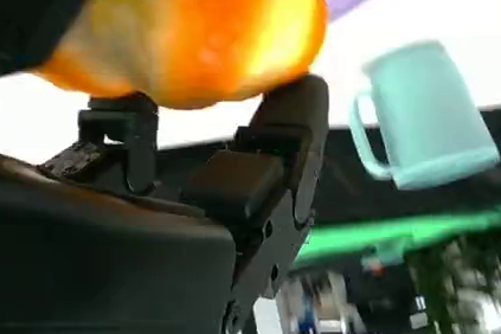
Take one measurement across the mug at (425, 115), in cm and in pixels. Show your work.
Physical size ≈ 9.4 cm
Endpoints: (356, 146), (472, 96)
Size in pixels = √((472 - 356)² + (146 - 96)²) = 126 px
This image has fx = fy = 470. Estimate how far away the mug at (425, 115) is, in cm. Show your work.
Distance = focal length × physical size / size in pixels = 470 × 9.4 / 126 = 35.1 cm
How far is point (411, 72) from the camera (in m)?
0.35
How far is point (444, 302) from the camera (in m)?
3.71
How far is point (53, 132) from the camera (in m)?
0.38
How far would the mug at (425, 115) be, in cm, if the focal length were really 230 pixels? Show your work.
Distance = focal length × physical size / size in pixels = 230 × 9.4 / 126 = 17.2 cm
